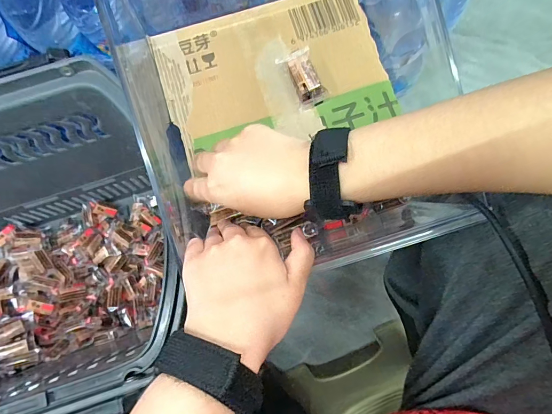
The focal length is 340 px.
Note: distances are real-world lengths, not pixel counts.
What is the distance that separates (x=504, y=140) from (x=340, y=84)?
0.20 metres

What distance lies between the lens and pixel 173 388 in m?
0.18

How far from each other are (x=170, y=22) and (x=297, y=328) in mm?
579

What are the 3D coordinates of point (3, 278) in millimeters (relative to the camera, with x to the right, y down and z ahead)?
(-482, 126, 598)

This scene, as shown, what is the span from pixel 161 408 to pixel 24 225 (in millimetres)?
629

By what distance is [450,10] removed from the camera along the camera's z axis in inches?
20.87

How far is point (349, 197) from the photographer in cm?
21.3

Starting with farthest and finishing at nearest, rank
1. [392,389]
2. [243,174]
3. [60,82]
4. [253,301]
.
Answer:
[392,389] > [60,82] > [243,174] > [253,301]

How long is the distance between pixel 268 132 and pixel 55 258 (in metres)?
0.53

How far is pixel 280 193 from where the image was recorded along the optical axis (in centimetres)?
23.4

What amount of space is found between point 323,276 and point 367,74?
1.506 ft

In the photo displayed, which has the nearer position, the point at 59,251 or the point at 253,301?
the point at 253,301

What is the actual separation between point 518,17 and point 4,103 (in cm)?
100.6

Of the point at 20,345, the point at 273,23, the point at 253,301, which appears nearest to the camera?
the point at 253,301

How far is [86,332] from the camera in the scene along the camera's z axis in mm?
564

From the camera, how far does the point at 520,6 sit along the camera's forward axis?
78.4 centimetres

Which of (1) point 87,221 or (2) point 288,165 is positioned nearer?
(2) point 288,165

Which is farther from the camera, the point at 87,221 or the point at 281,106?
the point at 87,221

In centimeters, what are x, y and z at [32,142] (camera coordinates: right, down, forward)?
(-33.2, -8.8, 46.1)

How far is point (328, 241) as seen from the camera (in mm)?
340

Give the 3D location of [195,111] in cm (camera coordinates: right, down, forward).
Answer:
(-8.2, -9.8, 34.4)

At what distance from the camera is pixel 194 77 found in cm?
35.0

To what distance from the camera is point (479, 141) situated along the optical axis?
0.583 feet
